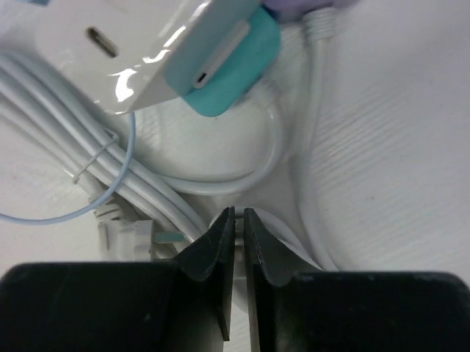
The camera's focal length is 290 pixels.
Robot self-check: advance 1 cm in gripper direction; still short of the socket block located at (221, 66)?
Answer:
Yes
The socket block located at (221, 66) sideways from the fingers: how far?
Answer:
0.6 cm to the left
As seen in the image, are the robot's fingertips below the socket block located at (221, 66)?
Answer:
Yes
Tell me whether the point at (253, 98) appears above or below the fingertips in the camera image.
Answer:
Above
